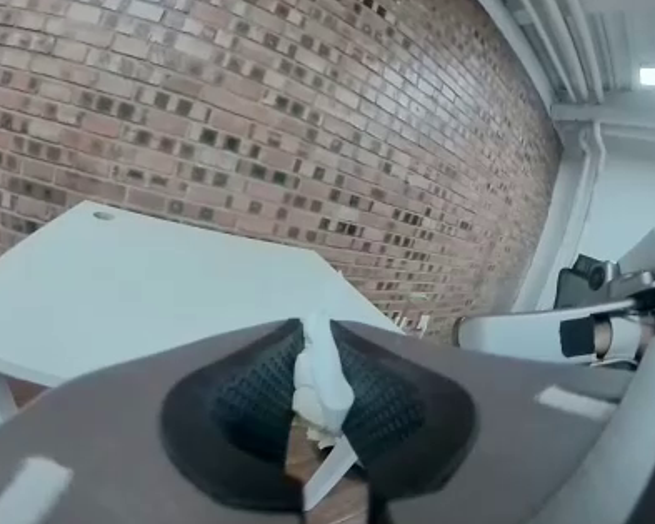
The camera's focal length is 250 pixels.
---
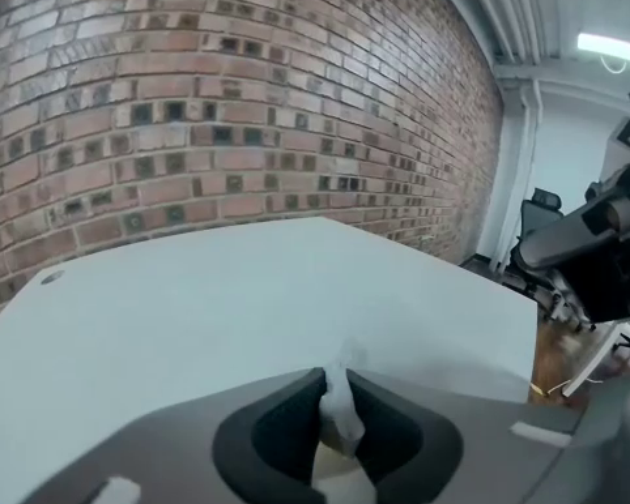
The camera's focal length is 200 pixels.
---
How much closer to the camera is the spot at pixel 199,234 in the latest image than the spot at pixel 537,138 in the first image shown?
126.8 cm

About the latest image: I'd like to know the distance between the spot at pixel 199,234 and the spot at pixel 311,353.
41.2 cm

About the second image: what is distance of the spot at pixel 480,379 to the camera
11.3 cm

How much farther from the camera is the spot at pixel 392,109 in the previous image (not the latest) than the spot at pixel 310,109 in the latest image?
36.7 cm

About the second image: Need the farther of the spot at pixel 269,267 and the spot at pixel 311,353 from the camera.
The spot at pixel 269,267

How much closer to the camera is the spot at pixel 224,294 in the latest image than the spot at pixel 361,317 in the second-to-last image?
37.5 cm

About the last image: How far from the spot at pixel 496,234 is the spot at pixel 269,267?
316.4 cm

